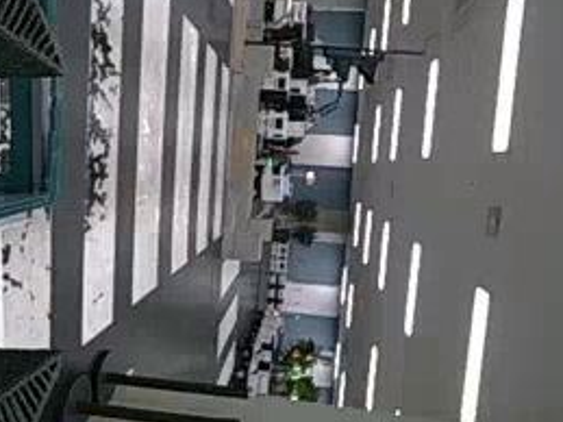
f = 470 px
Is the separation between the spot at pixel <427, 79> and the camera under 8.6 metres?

yes

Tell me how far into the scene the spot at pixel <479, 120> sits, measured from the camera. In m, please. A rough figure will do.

4.6 metres

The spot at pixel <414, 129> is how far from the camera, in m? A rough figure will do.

7.3 metres

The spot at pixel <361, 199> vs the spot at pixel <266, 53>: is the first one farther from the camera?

yes

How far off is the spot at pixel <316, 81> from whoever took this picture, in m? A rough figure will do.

11.0 metres

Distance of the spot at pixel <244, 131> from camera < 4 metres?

no

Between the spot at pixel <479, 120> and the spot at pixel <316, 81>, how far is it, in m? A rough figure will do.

6.9 metres

